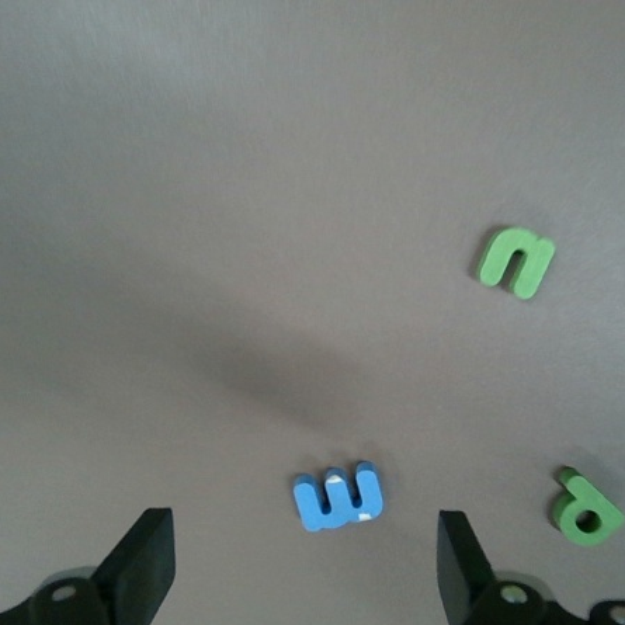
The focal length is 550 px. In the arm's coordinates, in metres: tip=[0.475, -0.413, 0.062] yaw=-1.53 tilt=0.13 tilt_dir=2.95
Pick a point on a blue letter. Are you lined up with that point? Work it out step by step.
Blue letter: at (337, 499)
Where the gripper would land: (320, 449)
Gap right in the image ≈ 0.008 m
Gap up in the image ≈ -0.020 m
Image right, in the arm's axes = (cos(yaw), sin(yaw)) = (cos(-1.53), sin(-1.53)) = (0.041, -0.999)
Image up, in the arm's axes = (-sin(yaw), cos(yaw)) = (0.999, 0.041)
Move = gap right * image right + gap up * image up = 0.008 * (0.041, -0.999) + (-0.020) * (0.999, 0.041) = (-0.020, -0.009) m
Target = tip + move = (0.475, -0.413) + (-0.020, -0.009) = (0.455, -0.422) m
Length of the move = sqrt((-0.020)^2 + (-0.009)^2) = 0.022 m
Lined up (within 0.02 m)? 0.022 >= 0.02, so no
